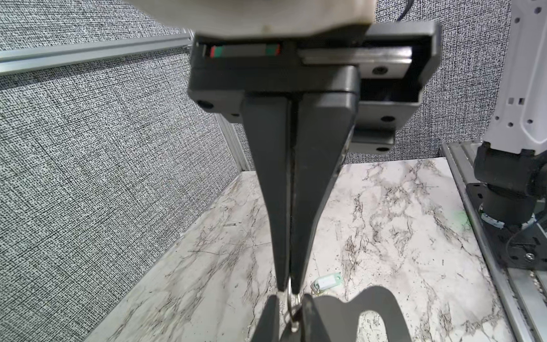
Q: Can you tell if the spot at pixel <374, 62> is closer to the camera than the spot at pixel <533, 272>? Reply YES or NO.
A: YES
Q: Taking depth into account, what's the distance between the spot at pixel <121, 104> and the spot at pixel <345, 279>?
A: 65.9cm
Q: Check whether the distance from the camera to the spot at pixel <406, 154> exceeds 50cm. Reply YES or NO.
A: YES
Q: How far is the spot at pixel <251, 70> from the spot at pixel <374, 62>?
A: 4.8cm
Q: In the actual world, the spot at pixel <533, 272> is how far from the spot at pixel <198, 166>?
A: 83.2cm
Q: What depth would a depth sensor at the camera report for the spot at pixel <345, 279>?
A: 37.0cm
